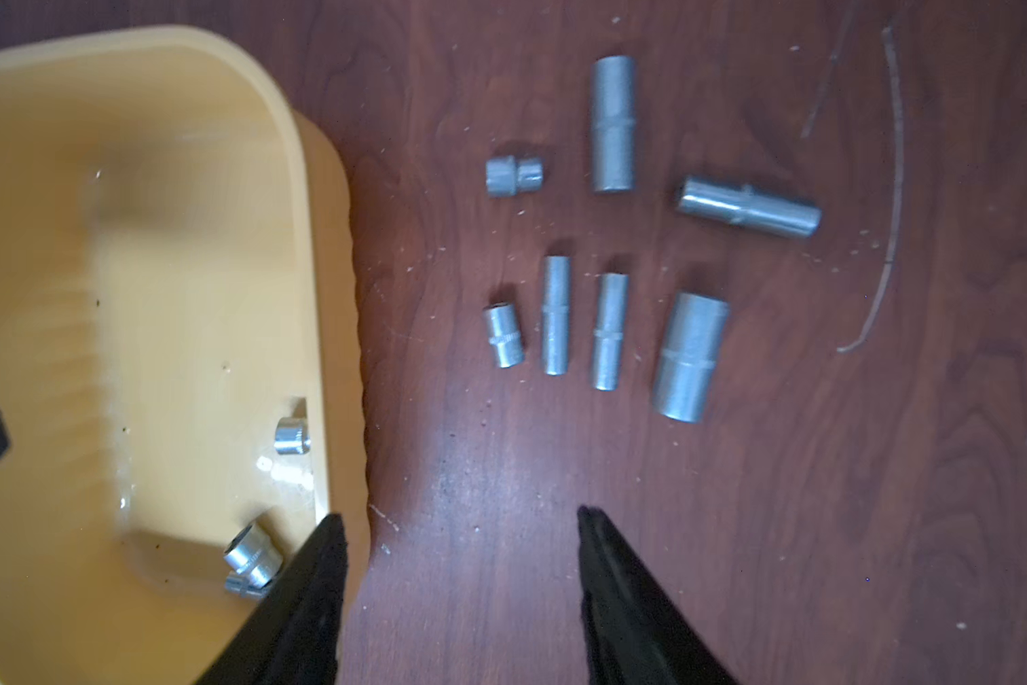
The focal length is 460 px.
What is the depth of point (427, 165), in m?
0.202
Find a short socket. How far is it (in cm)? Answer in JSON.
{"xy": [700, 314], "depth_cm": 17.1}
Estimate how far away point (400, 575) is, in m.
0.218
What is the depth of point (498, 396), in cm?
20.4
